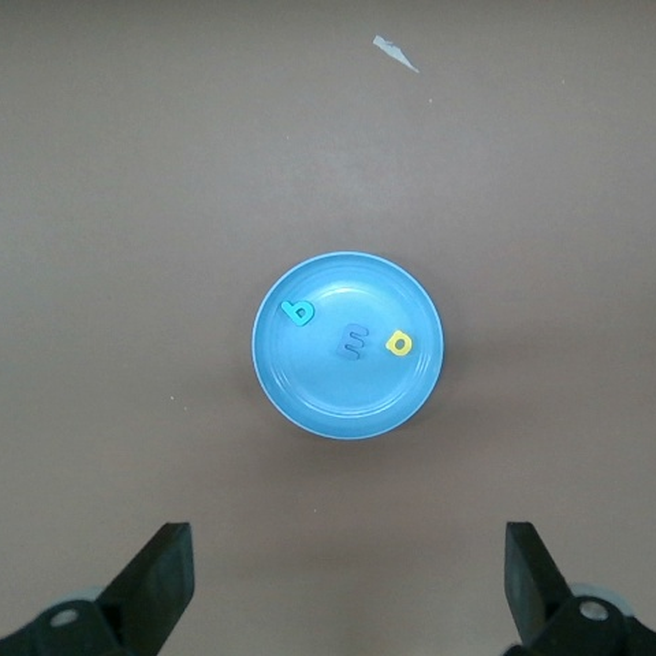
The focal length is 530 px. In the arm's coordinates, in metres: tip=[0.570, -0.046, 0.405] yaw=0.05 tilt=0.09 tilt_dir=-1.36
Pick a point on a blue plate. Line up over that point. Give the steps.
Blue plate: pixel (347, 335)
Where the gripper would land: (368, 323)
Error right in the picture: about -0.022 m
Error up in the picture: about -0.012 m
Picture right, in the arm's axes = (cos(yaw), sin(yaw)) = (cos(0.05), sin(0.05)) = (0.999, 0.050)
Picture up, in the arm's axes = (-sin(yaw), cos(yaw)) = (-0.050, 0.999)
Move = error right * picture right + error up * picture up = -0.022 * (0.999, 0.050) + (-0.012) * (-0.050, 0.999) = (-0.021, -0.013) m
Goal = tip + move = (0.570, -0.046) + (-0.021, -0.013) = (0.549, -0.059) m
Distance to move = sqrt((-0.021)^2 + (-0.013)^2) = 0.025 m
Lined up already (within 0.02 m)? 0.025 >= 0.02, so no
